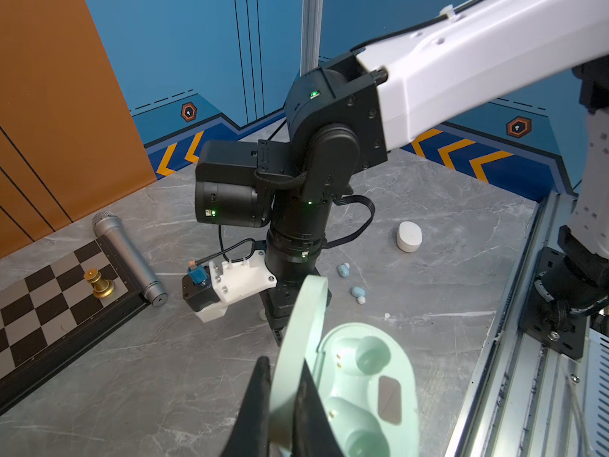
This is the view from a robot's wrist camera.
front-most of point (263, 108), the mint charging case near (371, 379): mint charging case near (371, 379)
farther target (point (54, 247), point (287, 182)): point (54, 247)
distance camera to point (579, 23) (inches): 6
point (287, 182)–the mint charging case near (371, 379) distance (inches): 6
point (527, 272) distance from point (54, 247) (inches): 35
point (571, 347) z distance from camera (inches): 16
